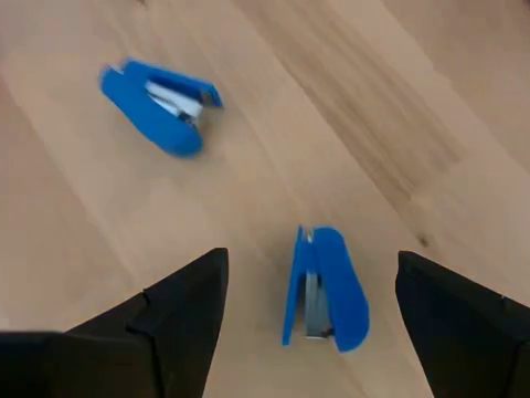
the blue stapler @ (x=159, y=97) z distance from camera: 12 centimetres
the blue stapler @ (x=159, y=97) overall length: 4 centimetres
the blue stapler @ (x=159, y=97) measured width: 2 centimetres
